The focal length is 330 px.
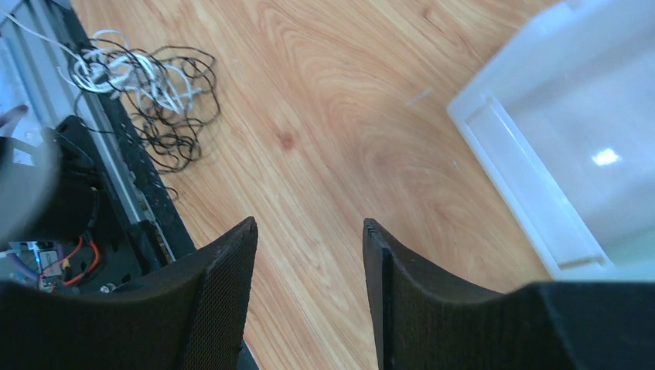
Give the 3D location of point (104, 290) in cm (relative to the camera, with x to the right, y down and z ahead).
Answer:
(-18.7, 8.9, 27.5)

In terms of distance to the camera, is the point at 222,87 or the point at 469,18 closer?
the point at 469,18

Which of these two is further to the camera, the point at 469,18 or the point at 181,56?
the point at 181,56

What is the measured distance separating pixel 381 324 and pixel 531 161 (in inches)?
4.73

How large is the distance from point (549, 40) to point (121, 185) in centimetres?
34.6

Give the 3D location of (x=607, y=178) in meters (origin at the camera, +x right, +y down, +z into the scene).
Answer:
(0.162, -0.004, 0.192)

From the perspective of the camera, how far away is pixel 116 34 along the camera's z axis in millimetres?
350

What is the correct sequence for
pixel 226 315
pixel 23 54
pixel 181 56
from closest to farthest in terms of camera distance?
pixel 226 315, pixel 181 56, pixel 23 54

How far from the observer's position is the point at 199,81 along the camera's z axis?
0.302 m

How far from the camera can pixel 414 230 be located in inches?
8.77

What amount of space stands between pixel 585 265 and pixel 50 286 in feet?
1.368

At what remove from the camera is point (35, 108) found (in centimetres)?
37.0

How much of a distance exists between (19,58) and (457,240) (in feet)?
1.725

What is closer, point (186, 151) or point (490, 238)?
point (490, 238)

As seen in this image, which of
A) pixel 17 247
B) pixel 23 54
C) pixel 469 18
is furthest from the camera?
pixel 23 54

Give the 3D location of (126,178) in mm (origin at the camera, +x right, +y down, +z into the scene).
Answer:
(-198, -6, 323)

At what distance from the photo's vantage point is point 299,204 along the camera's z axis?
0.826 feet

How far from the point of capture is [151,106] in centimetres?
31.6

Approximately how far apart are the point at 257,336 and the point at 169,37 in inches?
11.37

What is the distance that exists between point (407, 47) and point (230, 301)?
216 mm

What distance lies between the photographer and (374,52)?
25.2cm

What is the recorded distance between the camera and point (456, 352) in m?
0.055

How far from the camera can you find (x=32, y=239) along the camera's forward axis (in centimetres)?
26.4
